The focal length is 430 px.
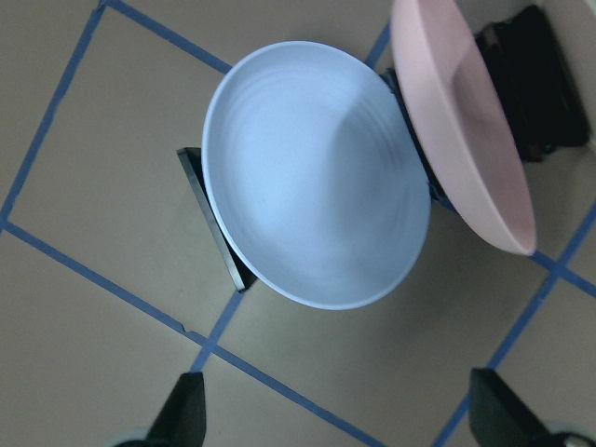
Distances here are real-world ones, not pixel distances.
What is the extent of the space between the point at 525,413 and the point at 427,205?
0.24 meters

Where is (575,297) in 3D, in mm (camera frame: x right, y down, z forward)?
(256, 67, 401)

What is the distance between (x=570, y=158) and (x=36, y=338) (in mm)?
539

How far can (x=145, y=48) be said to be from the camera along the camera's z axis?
15.51 inches

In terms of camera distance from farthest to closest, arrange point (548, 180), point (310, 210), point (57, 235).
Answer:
point (57, 235) > point (548, 180) > point (310, 210)

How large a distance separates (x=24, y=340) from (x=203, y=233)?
0.22 meters

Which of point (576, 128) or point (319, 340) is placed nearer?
point (576, 128)

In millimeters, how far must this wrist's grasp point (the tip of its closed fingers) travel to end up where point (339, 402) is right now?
292

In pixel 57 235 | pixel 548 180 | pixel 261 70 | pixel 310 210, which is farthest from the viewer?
pixel 57 235

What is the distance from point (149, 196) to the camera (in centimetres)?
41.1

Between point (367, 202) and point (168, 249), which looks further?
point (168, 249)

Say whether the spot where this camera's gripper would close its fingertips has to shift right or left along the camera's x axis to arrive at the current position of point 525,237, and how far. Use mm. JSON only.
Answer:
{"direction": "right", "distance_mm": 136}

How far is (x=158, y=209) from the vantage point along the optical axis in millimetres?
412

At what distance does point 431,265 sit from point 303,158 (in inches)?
6.36

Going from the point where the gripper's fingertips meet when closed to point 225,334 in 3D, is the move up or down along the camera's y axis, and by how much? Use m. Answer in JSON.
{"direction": "down", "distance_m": 0.050}

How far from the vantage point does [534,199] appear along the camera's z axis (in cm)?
39.2

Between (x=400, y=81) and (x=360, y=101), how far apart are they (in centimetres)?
13.0

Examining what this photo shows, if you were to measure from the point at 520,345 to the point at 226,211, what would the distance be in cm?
30.8

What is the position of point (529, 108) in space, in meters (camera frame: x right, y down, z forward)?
(0.187, -0.095, 0.351)

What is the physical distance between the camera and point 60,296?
42.8cm

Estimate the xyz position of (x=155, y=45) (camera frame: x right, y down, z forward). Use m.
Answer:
(-0.132, -0.164, 0.393)

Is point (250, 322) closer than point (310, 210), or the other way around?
point (310, 210)

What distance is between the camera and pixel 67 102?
40.4 centimetres

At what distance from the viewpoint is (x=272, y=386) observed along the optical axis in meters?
0.43

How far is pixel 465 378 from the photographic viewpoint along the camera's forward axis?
0.42 metres

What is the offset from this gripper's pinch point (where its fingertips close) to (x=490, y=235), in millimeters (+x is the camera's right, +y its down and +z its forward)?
(93, -52, 80)

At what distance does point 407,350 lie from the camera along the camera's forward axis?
1.364 feet
